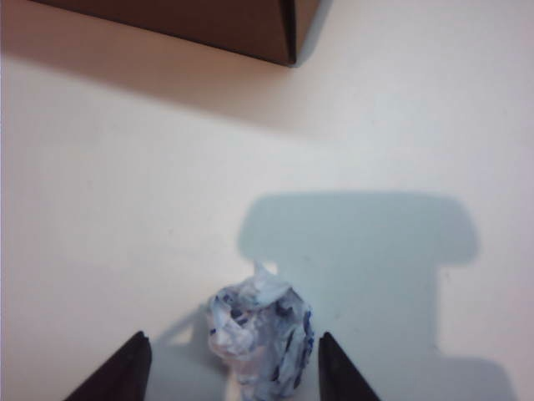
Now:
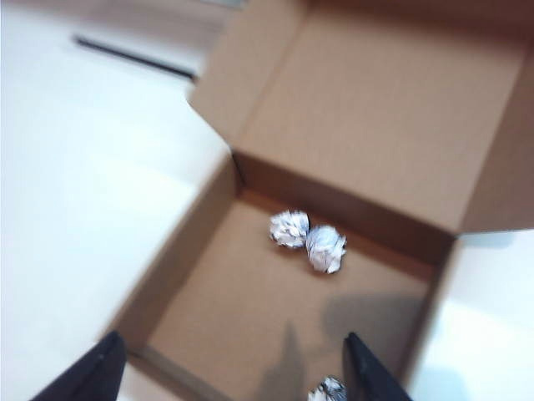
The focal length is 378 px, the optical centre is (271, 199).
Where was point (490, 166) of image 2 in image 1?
out of view
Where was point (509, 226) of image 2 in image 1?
out of view
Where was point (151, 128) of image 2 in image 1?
out of view
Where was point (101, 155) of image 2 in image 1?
out of view
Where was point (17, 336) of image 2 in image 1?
out of view
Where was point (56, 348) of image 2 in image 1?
out of view
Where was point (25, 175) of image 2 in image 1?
out of view
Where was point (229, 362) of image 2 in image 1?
out of view
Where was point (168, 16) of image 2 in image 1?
out of view
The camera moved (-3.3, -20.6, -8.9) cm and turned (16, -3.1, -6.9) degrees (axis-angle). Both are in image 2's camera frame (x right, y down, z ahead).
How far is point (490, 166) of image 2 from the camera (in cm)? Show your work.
Match in image 1: out of view, so can't triangulate
Depth by eye ~ 27.7 cm
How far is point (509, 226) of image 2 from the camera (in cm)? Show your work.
Match in image 1: out of view, so can't triangulate
Depth by eye ~ 24.2 cm
